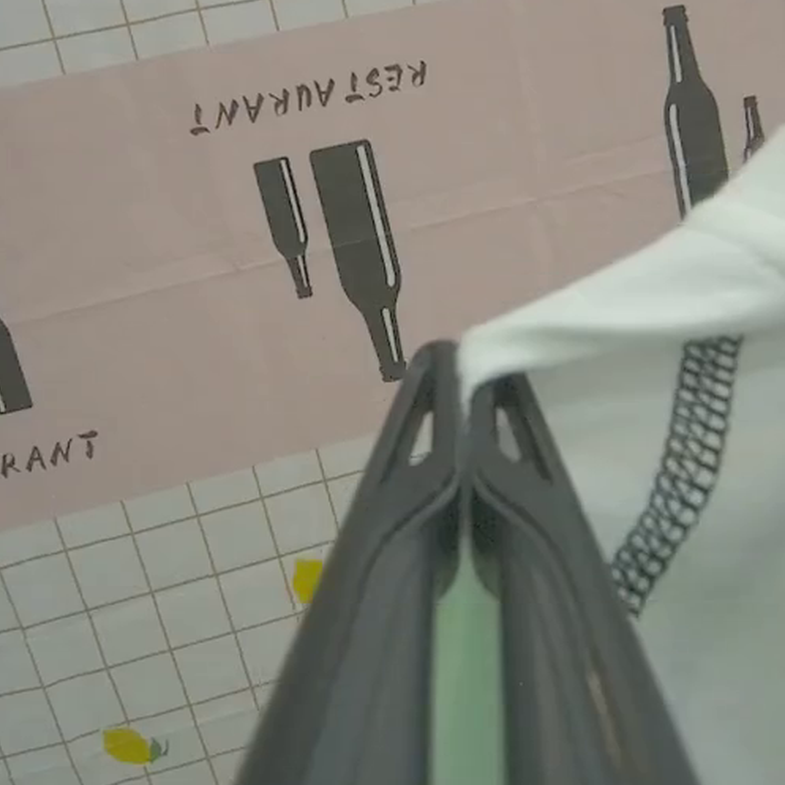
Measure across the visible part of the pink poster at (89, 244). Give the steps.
Real span ≈ 25.5 cm
Opposite edges: (49, 83), (151, 489)
Span in the image = √((151 − 49)² + (489 − 83)²) = 419 px
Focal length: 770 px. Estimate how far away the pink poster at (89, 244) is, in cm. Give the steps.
Distance = focal length × real span ÷ span in the image = 770 × 25.5 ÷ 419 = 46.9 cm
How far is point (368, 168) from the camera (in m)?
0.480
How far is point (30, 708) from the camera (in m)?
0.514
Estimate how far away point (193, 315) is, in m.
0.480
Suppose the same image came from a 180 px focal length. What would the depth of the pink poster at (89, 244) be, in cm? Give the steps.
Distance = focal length × real span ÷ span in the image = 180 × 25.5 ÷ 419 = 11.0 cm
